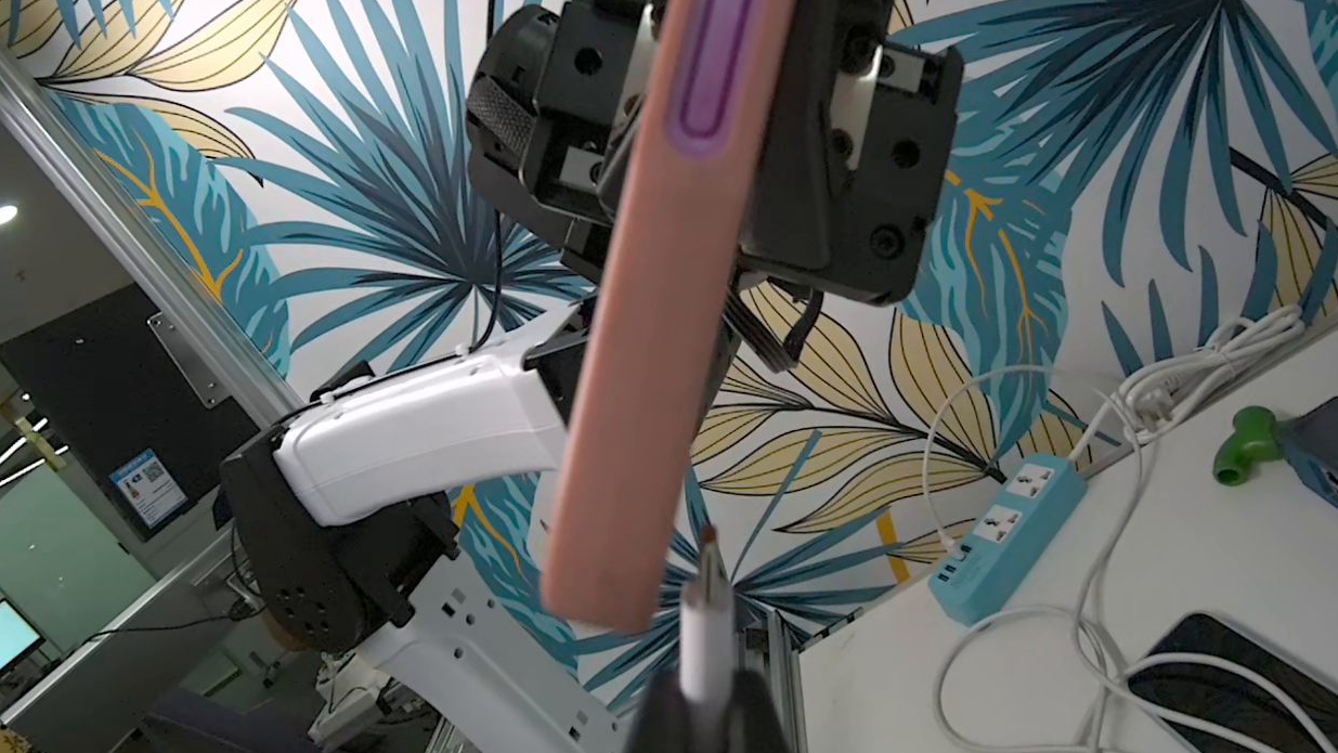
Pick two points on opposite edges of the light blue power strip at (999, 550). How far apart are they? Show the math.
True size ≈ 16.4 cm
Edges: (948, 616), (1068, 463)
Size in the image = √((1068 - 948)² + (616 - 463)²) = 194 px
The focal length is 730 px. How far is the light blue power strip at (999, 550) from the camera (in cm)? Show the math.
Depth = focal length · true size / size in the image = 730 · 16.4 / 194 = 61.7 cm
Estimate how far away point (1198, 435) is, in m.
0.61
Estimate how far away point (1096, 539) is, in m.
0.59
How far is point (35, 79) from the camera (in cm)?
69.5
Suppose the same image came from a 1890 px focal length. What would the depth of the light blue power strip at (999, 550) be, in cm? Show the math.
Depth = focal length · true size / size in the image = 1890 · 16.4 / 194 = 159.8 cm
